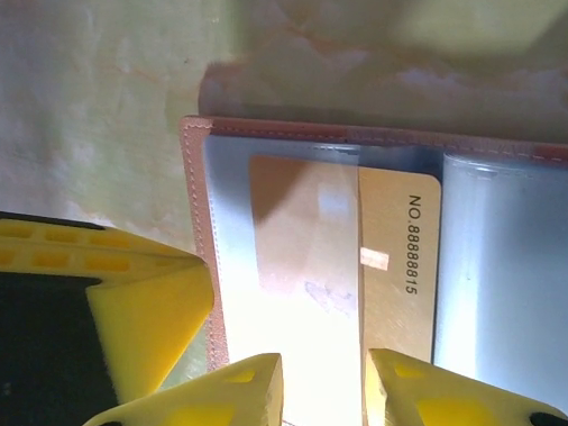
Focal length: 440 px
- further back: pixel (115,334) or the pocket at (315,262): The pocket at (315,262)
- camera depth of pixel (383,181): 10.1 cm
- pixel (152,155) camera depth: 16.1 cm
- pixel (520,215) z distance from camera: 8.3 cm
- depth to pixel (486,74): 8.8 cm
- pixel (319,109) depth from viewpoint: 11.4 cm
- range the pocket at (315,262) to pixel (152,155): 7.6 cm
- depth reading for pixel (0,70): 20.4 cm
